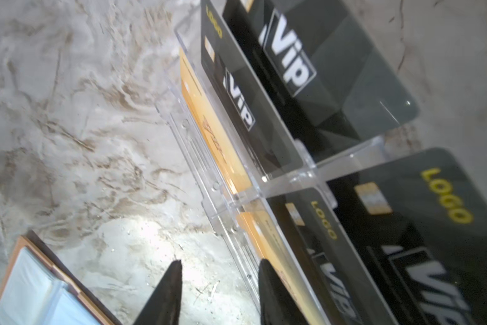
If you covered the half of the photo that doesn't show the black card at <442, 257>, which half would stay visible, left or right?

right

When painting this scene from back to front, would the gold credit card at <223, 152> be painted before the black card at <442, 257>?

yes

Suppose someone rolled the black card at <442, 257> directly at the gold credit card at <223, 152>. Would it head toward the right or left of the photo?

left

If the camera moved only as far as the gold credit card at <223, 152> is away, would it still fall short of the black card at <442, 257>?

no

